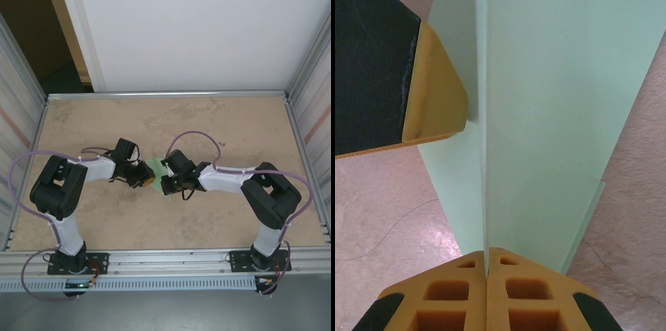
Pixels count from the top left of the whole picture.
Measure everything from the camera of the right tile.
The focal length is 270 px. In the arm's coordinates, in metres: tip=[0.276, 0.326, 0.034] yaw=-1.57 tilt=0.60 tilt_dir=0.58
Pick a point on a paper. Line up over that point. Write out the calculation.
Paper: pixel (544, 138)
Going straight down, the gripper lands at: (506, 246)
Gap right in the picture ≈ 0.016 m
Gap up in the picture ≈ 0.044 m
Picture right, in the arm's axes = (cos(yaw), sin(yaw)) = (cos(-1.57), sin(-1.57)) = (0.001, -1.000)
Picture up, in the arm's axes = (-sin(yaw), cos(yaw)) = (1.000, 0.001)
Move = gap right * picture right + gap up * picture up = 0.016 * (0.001, -1.000) + 0.044 * (1.000, 0.001) = (0.044, -0.016) m
Goal = tip + move = (0.276, 0.326) + (0.044, -0.016) = (0.320, 0.310) m
Distance to move = sqrt(0.044^2 + (-0.016)^2) = 0.047 m
Lined up already (within 0.02 m)? 0.047 >= 0.02, so no
